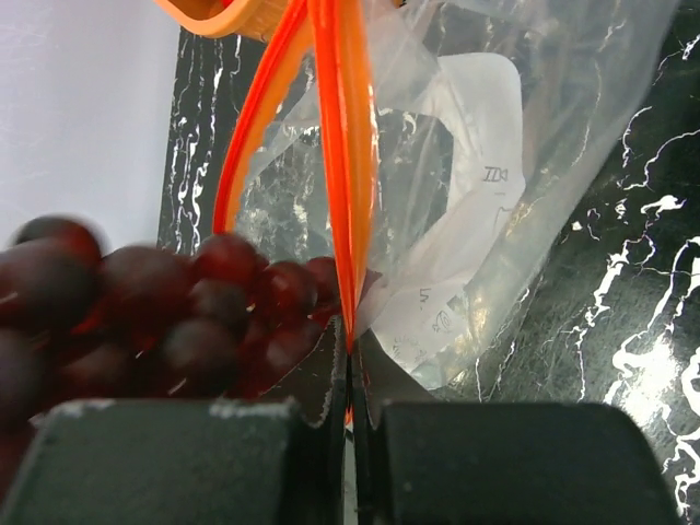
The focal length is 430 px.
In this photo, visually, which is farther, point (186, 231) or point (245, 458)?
point (186, 231)

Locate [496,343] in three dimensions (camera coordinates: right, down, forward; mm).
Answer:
(120, 65, 361)

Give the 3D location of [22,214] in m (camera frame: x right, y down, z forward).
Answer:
(-0.476, -0.075, 0.608)

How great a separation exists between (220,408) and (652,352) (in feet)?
1.110

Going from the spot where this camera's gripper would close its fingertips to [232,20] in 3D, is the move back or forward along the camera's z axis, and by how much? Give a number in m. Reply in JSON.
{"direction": "forward", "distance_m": 0.131}

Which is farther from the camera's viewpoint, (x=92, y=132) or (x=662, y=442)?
(x=92, y=132)

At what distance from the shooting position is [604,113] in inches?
11.21

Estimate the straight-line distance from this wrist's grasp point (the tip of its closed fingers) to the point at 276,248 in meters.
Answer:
0.392

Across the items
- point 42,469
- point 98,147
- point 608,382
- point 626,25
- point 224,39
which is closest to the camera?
point 42,469

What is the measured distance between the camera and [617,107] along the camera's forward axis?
283mm

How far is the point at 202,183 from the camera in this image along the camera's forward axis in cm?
61.6

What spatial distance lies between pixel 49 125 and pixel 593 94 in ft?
2.168

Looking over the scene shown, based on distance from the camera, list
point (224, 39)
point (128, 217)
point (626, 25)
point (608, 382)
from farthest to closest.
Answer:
point (128, 217) > point (224, 39) > point (608, 382) > point (626, 25)

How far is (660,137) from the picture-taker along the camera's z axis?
0.909ft

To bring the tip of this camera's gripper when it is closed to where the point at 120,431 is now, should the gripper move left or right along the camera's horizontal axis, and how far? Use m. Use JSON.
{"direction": "left", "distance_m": 0.016}

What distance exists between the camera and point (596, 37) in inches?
11.21

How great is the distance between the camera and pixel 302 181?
1.600 ft

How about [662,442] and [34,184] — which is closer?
[662,442]

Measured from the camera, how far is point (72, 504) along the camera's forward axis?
0.095 ft

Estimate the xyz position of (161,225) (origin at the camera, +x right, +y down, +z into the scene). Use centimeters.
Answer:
(-31.9, -6.8, 70.6)

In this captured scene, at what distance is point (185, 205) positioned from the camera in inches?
25.66

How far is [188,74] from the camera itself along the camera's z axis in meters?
0.614

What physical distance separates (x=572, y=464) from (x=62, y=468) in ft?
0.120

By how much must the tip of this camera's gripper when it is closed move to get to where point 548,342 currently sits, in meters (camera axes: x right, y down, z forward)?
(0.154, 0.040, 0.185)

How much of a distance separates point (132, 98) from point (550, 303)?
0.649m

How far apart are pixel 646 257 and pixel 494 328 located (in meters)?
0.120

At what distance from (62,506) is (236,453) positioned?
0.039ft
